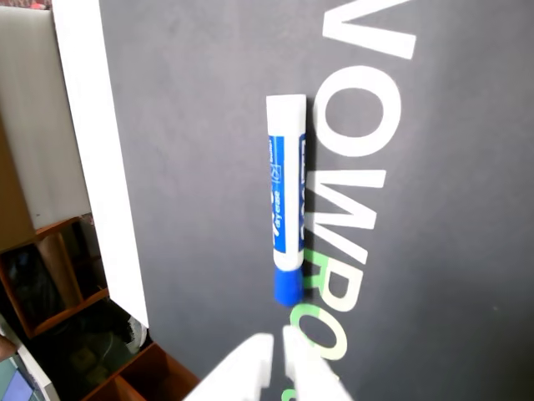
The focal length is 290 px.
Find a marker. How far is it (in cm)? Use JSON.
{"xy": [286, 109], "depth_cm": 13.1}
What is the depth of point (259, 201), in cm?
17.9
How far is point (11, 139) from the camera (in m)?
0.497
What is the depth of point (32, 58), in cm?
49.7
